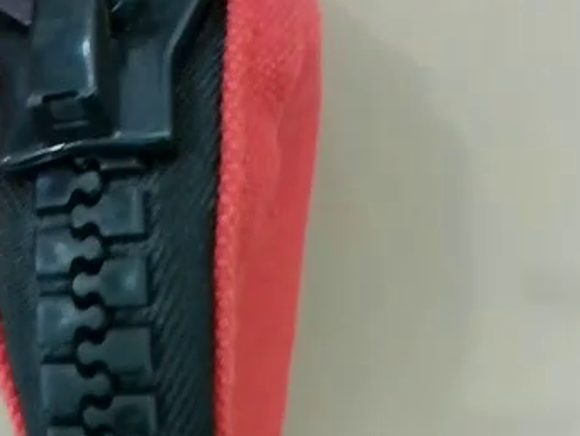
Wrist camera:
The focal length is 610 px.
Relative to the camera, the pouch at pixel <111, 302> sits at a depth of 6.7cm.
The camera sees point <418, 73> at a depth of 15.9cm.
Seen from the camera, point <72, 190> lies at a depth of 6.7cm.
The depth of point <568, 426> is 21.0cm.
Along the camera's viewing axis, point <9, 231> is 6.8cm out.
